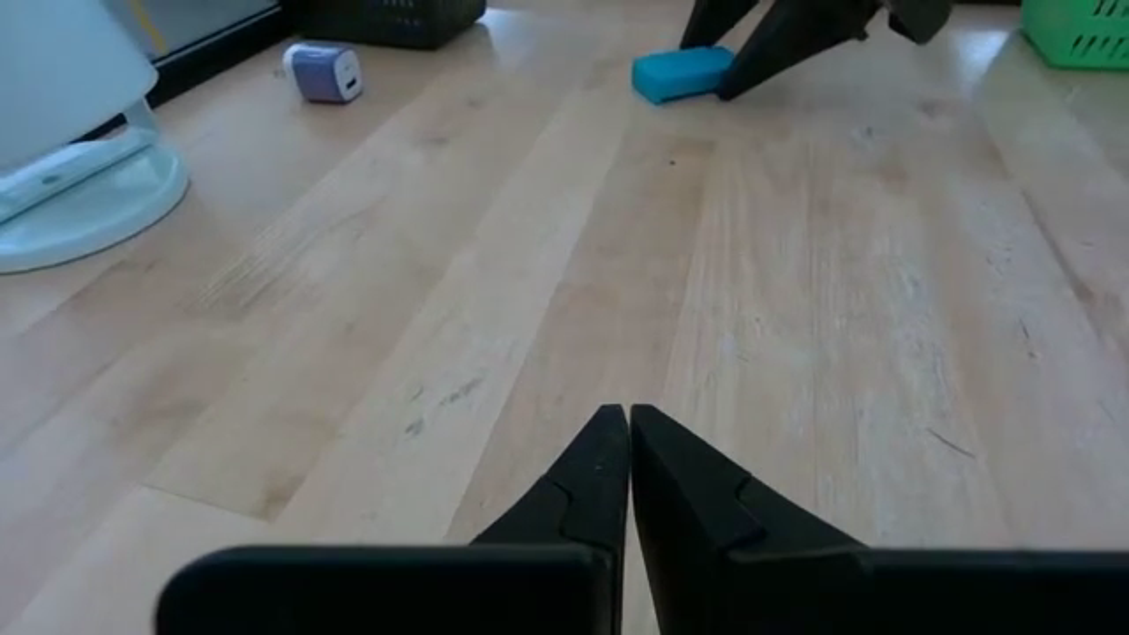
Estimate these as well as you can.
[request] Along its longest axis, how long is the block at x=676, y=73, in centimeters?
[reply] About 5.6 cm, I think.
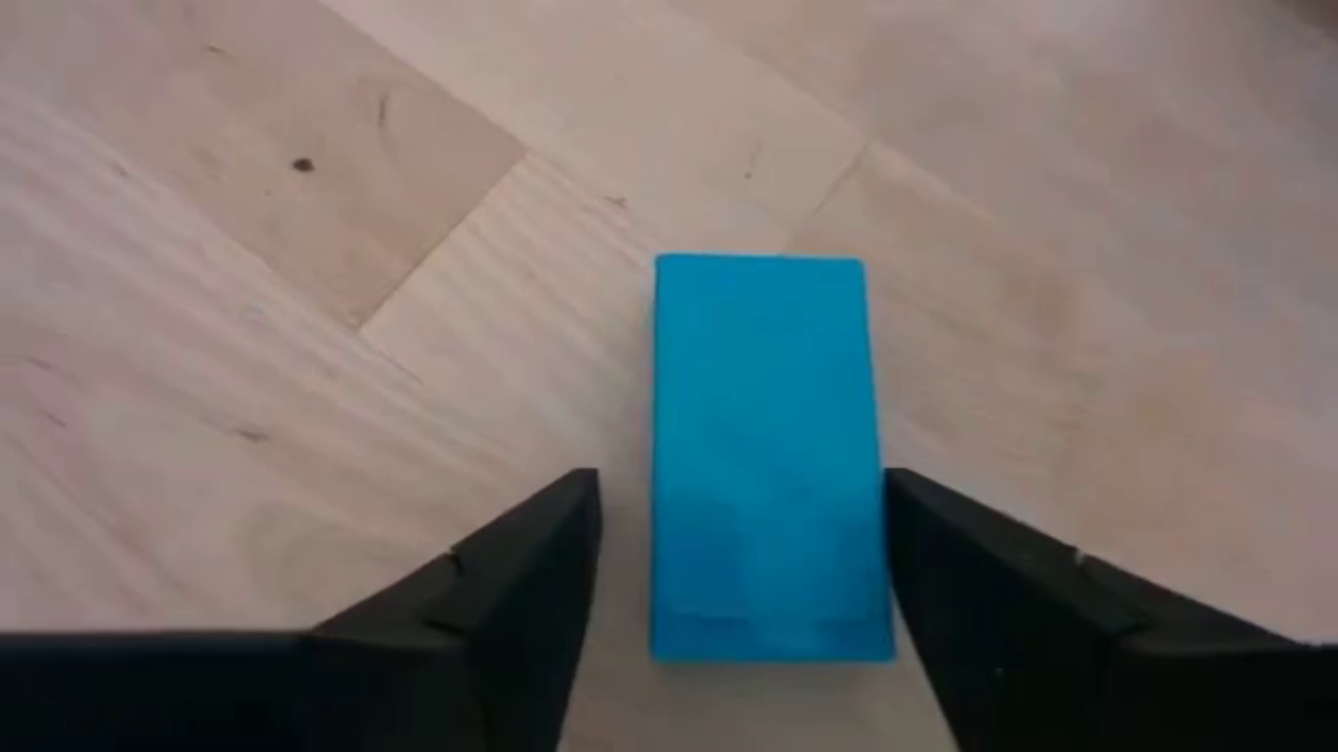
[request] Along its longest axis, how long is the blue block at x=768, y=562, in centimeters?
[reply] About 5.8 cm, I think.
